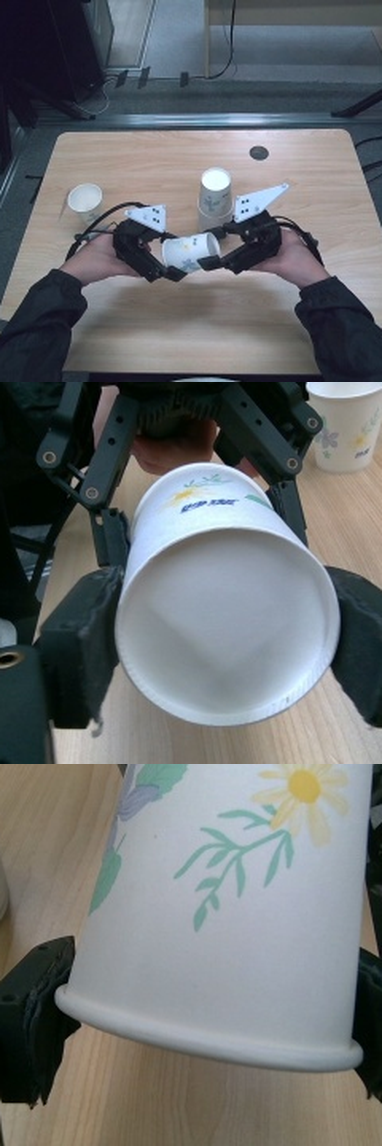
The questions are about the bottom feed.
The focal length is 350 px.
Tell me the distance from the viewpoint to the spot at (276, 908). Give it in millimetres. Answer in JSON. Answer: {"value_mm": 63}
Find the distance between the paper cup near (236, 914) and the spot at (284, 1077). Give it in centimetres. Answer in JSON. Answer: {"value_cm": 16.8}
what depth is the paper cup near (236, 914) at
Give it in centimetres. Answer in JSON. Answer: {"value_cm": 6.2}
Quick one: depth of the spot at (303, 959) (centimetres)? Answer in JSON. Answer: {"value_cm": 6.4}
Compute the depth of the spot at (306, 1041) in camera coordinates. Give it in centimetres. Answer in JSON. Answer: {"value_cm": 6.3}
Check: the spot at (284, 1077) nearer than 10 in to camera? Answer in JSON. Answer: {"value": true}
